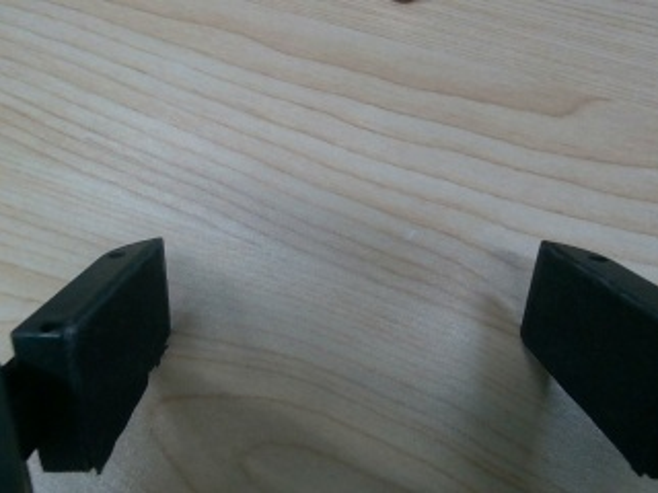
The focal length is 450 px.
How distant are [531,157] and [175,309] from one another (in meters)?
0.10

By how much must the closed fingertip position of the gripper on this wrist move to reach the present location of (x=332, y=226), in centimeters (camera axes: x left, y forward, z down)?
(0.1, 0.2, -1.1)

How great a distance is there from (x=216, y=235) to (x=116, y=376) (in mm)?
50

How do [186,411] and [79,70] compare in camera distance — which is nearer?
[186,411]

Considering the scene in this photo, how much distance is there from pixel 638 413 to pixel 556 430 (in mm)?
32

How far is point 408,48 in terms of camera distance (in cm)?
14.7

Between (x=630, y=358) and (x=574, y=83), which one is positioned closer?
(x=630, y=358)

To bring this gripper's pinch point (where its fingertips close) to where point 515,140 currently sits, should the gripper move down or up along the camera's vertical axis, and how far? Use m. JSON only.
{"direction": "up", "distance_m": 0.037}

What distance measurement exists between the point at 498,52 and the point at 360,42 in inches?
1.75

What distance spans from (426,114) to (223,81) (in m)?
0.06

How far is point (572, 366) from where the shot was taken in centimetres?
8.0

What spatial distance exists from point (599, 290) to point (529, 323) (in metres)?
0.03

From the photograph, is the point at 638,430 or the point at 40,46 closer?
the point at 638,430

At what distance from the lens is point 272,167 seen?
0.12 metres

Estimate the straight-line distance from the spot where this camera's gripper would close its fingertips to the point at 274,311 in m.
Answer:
0.02

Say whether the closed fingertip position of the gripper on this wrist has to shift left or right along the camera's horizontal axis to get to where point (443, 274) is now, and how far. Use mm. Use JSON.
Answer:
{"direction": "right", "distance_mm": 26}

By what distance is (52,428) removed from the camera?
0.197 ft

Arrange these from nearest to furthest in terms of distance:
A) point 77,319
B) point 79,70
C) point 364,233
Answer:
point 77,319 → point 364,233 → point 79,70

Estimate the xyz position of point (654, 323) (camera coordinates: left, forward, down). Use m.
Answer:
(-0.045, 0.064, 0.011)

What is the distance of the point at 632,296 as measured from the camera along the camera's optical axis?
6.9 cm

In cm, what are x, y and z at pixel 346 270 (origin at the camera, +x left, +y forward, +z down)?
(-0.4, 10.9, 0.6)

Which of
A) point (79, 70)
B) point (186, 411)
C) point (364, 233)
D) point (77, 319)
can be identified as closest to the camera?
point (77, 319)

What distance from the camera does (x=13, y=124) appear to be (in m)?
0.13

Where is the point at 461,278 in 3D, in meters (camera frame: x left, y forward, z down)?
(-0.032, 0.110, 0.008)

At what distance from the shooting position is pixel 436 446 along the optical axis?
0.304ft

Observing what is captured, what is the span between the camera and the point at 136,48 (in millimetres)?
142

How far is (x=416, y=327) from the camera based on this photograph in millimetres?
104
